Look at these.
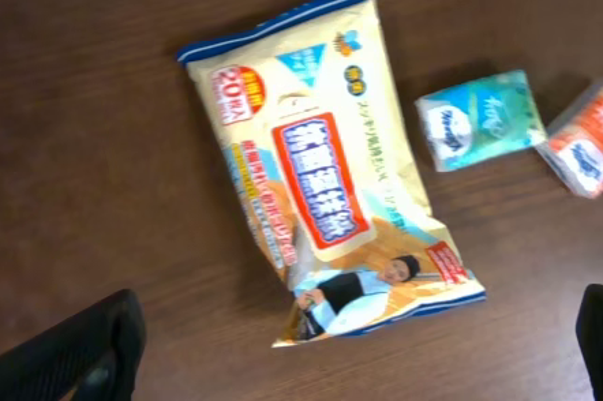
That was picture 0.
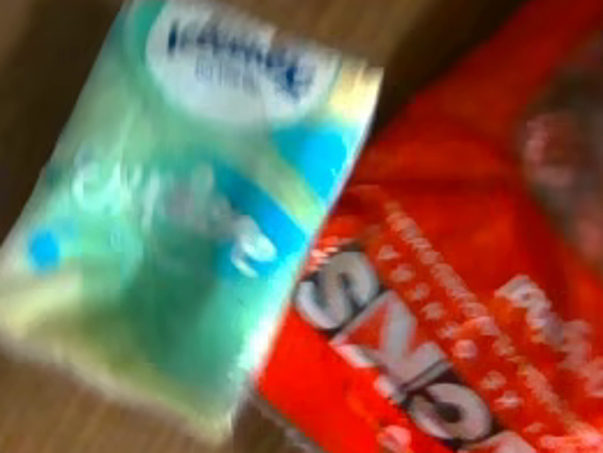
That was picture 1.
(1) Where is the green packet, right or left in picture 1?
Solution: left
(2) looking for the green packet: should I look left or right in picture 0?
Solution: right
